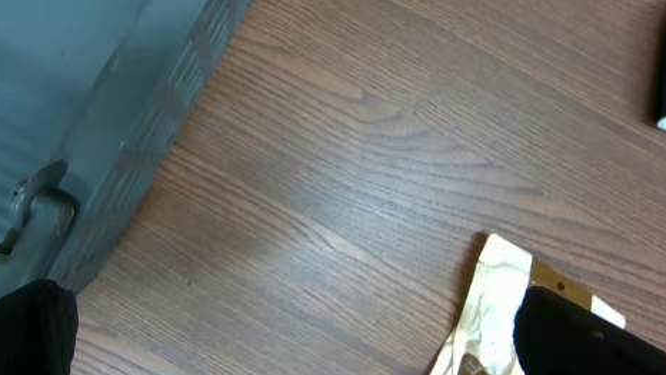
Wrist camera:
Relative to where the hand is now, is the grey perforated plastic basket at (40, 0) left or right?
(A) left
(B) right
A
How far is the grey perforated plastic basket in front of your fingers, counting only the direction they point?
(A) 1.295 m
(B) 0.658 m
(C) 0.334 m
(D) 2.548 m
C
